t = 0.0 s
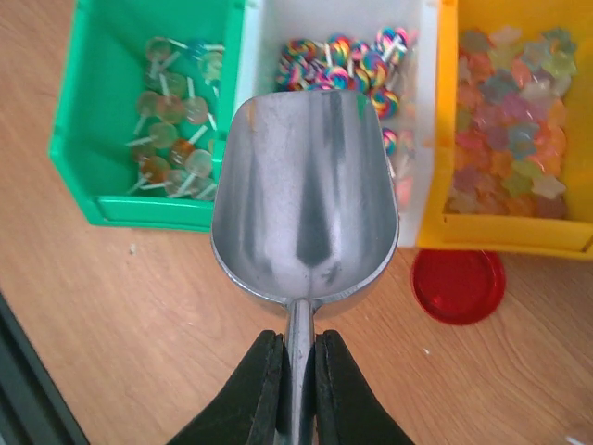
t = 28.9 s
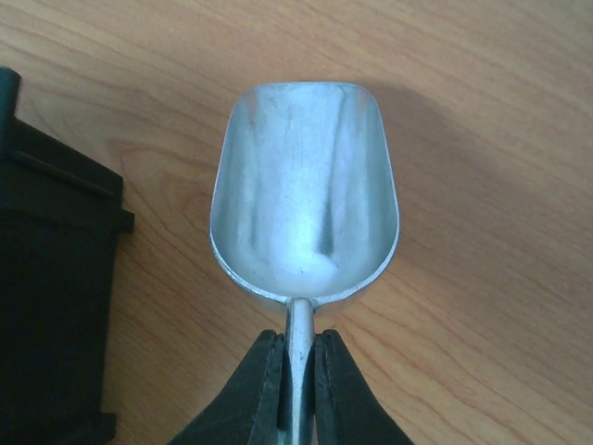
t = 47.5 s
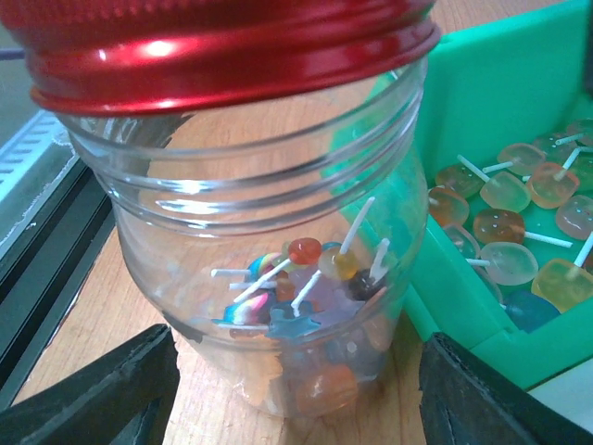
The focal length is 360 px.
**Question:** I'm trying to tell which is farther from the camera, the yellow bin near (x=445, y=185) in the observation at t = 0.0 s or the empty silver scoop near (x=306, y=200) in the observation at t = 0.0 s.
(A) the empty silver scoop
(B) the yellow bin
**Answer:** B

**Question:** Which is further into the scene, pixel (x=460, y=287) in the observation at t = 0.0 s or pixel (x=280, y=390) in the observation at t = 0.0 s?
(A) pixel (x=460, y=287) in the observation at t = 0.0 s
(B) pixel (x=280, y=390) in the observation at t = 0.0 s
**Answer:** A

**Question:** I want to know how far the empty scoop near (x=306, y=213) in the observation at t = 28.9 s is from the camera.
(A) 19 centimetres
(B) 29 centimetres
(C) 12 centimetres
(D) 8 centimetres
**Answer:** C

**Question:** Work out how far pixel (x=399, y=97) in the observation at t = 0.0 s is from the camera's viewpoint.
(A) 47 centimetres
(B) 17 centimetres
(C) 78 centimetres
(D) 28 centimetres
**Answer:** D

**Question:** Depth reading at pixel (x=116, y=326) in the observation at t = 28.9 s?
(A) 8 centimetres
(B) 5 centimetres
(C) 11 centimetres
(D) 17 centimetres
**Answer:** D

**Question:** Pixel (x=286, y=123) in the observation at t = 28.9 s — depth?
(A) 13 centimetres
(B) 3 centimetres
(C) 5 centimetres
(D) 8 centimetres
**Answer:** A

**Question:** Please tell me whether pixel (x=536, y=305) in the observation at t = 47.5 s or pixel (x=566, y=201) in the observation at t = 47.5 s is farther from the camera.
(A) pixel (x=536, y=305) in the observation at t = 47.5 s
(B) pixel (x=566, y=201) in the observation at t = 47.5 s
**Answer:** B

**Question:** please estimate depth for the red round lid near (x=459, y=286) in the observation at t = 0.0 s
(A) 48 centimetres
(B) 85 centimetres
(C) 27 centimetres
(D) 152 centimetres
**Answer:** C

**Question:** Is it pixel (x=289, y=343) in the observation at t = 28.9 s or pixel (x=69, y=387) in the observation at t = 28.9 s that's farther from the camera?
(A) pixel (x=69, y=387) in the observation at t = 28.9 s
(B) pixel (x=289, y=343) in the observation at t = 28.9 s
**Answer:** A

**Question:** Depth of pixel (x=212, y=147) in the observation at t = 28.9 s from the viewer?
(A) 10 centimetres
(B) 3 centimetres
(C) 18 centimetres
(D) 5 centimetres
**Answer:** C

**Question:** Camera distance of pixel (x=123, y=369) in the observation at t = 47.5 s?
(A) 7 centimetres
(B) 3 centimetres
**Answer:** A

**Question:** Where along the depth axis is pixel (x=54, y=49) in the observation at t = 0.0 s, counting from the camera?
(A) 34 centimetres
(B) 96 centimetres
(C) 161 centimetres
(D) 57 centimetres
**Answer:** A

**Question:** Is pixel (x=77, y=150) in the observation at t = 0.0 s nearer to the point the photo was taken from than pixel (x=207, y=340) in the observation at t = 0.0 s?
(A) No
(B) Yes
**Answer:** B

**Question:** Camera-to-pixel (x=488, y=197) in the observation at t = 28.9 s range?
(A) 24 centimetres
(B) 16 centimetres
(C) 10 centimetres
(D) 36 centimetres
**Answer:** B

